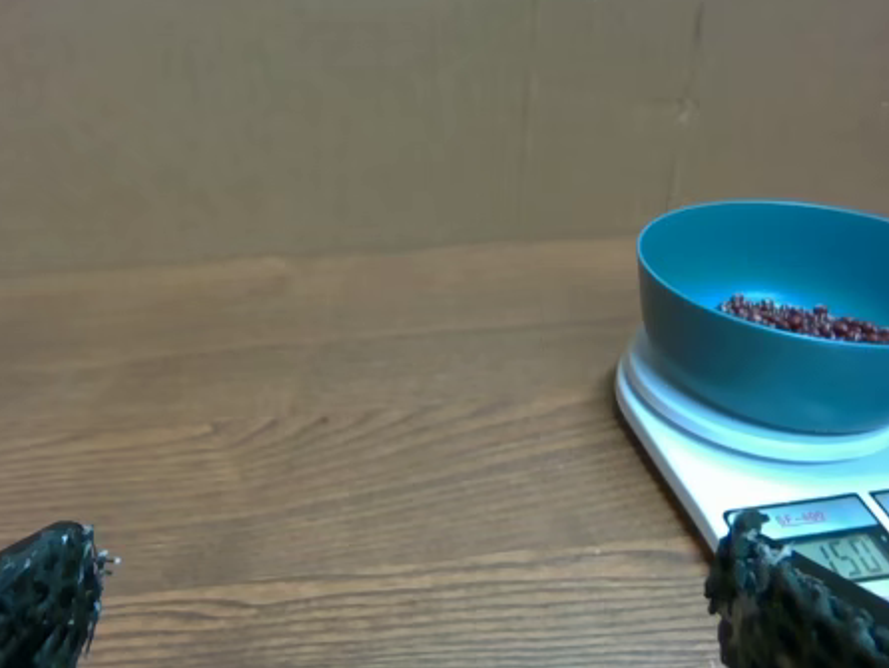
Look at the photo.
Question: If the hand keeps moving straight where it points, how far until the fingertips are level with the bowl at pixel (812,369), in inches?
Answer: 6.7 in

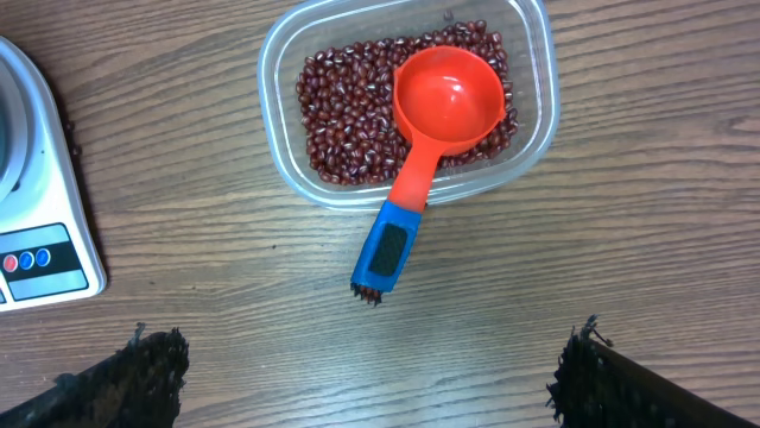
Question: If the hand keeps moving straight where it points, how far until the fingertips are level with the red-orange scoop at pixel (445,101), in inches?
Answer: 6.9 in

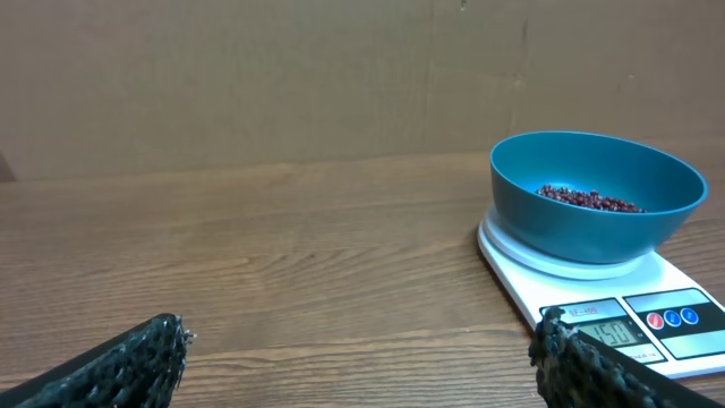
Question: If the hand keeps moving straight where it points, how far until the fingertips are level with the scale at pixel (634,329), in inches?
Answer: 5.4 in

